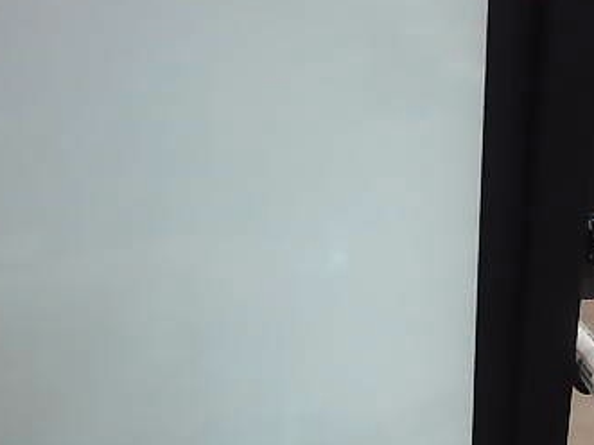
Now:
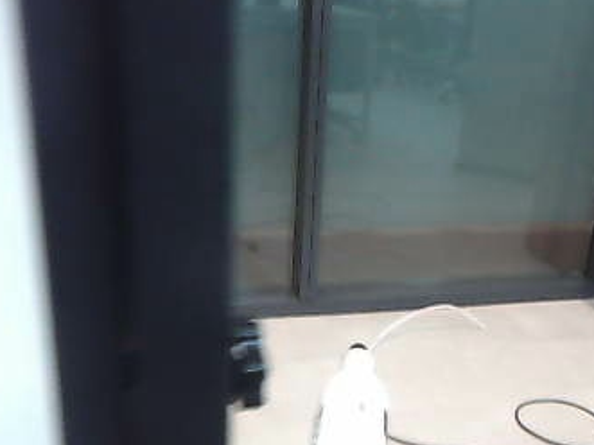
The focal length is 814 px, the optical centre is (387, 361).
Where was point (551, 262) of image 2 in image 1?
out of view
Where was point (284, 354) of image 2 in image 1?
hidden
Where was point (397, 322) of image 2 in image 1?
out of view
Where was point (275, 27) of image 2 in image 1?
hidden
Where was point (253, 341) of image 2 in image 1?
out of view
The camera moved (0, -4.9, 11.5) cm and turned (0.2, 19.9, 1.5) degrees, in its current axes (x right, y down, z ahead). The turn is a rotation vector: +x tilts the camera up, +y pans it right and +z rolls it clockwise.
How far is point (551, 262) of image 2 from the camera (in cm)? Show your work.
Match in image 1: out of view, so can't triangulate
Depth by eye ≈ 274.5 cm
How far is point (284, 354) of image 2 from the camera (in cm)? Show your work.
Match in image 1: hidden, so can't triangulate
Depth by eye ≈ 225.9 cm
